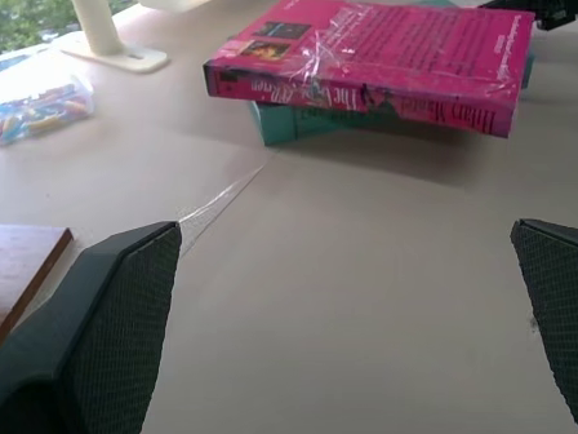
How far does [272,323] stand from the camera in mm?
261

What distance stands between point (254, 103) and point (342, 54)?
0.074 metres

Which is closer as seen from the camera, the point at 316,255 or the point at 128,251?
the point at 128,251

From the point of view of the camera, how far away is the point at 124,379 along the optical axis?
0.072 m

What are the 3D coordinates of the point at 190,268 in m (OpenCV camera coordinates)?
(-0.056, 0.029, 0.294)

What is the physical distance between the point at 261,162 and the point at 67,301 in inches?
11.94

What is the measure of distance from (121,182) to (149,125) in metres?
0.081

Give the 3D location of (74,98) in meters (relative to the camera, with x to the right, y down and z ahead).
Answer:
(-0.188, -0.104, 0.447)

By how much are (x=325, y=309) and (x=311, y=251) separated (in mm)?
43

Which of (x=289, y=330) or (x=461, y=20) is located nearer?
(x=289, y=330)

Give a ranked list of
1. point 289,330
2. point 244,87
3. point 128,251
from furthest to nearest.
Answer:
point 244,87
point 289,330
point 128,251

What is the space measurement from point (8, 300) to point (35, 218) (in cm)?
8.5

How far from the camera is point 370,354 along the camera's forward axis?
24.3cm

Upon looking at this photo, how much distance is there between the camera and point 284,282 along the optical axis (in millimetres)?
281

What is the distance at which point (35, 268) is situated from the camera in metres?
0.297

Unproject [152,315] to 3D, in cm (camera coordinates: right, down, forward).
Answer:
(-2.2, 1.6, 8.4)

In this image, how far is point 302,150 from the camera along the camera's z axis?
14.77 inches

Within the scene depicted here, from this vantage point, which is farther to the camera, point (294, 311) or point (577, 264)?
point (294, 311)

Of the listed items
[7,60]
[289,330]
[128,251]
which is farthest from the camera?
[7,60]

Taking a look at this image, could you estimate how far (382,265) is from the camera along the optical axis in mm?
285

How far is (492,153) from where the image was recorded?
1.164 ft

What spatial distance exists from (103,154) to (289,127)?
150mm

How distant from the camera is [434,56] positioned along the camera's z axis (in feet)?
1.173
